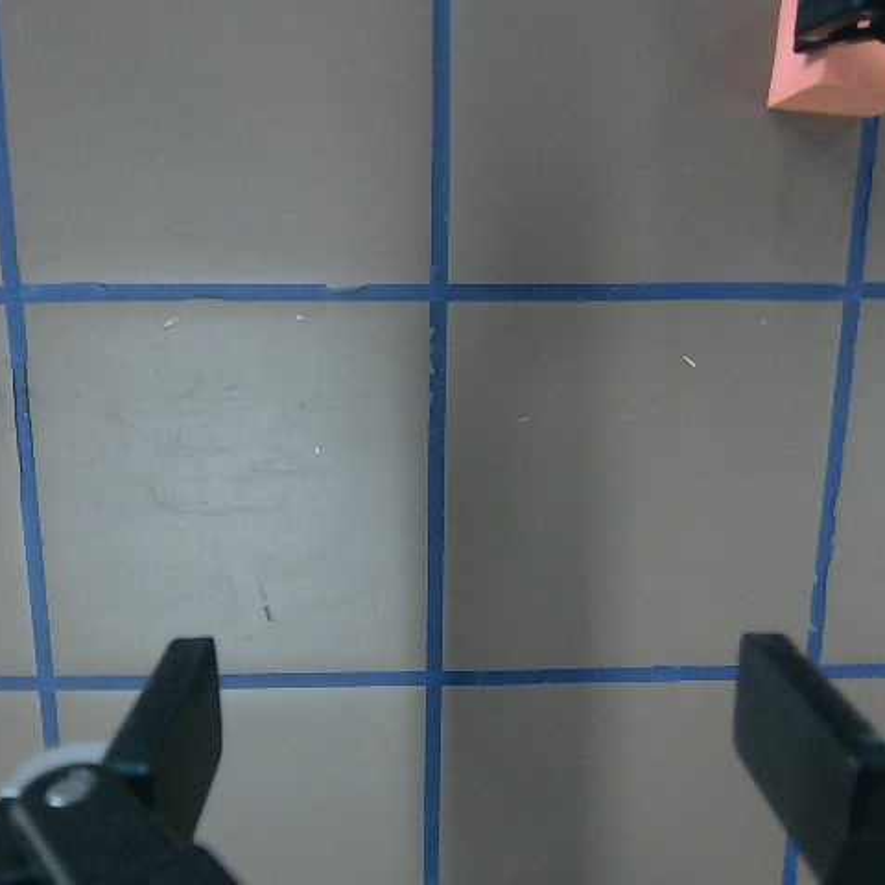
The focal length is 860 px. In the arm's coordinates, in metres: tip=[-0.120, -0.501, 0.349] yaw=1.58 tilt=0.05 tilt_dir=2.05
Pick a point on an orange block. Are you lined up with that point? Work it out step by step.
Orange block: pixel (861, 78)
Where the gripper would land: (419, 398)
Gap right in the picture ≈ 0.215 m
Gap up in the picture ≈ 0.160 m
Picture right, in the arm's axes = (cos(yaw), sin(yaw)) = (cos(1.58), sin(1.58)) = (-0.009, 1.000)
Picture up, in the arm's axes = (-sin(yaw), cos(yaw)) = (-1.000, -0.009)
Move = gap right × picture right + gap up × picture up = 0.215 × (-0.009, 1.000) + 0.160 × (-1.000, -0.009) = (-0.162, 0.214) m
Target = tip + move = (-0.120, -0.501) + (-0.162, 0.214) = (-0.282, -0.287) m
Length of the move = √((-0.162)² + 0.214²) = 0.268 m
Lined up (within 0.02 m)? 0.268 ≥ 0.02, so no
